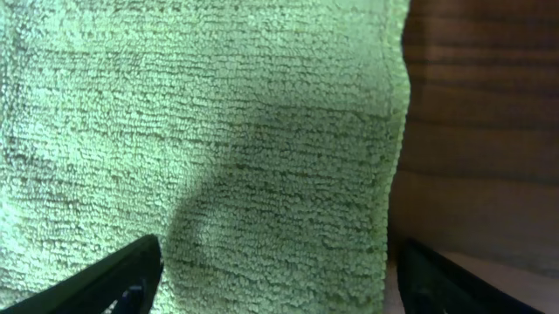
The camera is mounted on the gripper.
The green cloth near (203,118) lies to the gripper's left.
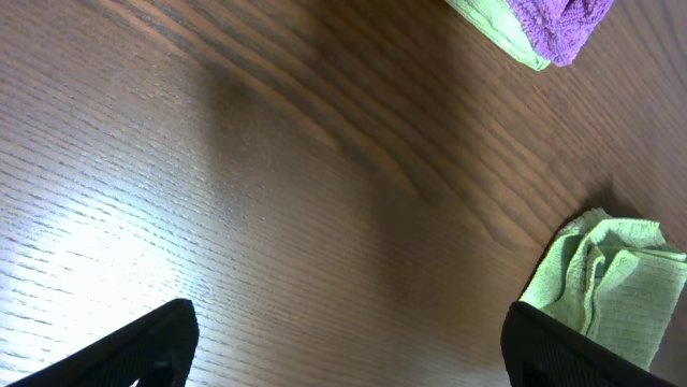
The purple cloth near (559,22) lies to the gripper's right.
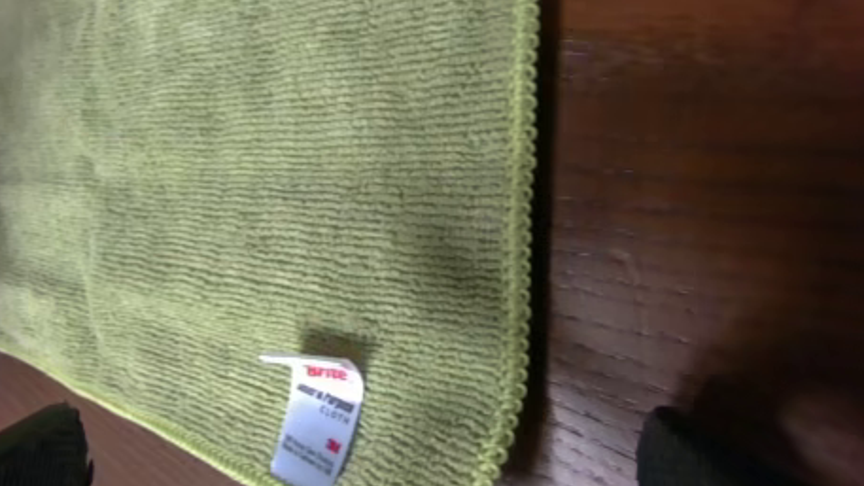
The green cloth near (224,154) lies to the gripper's left.
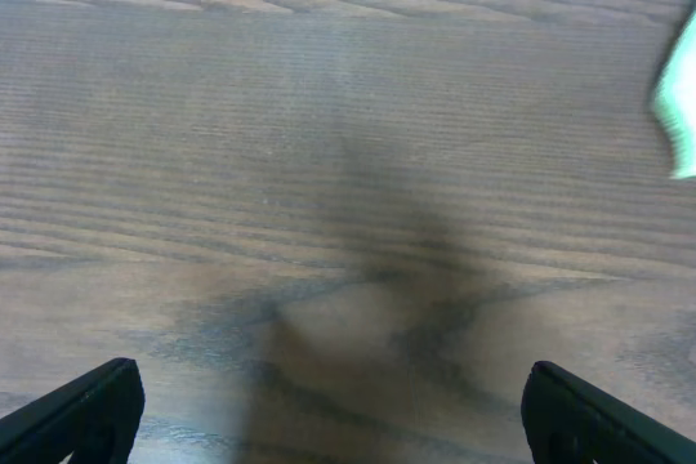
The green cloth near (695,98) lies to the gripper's right.
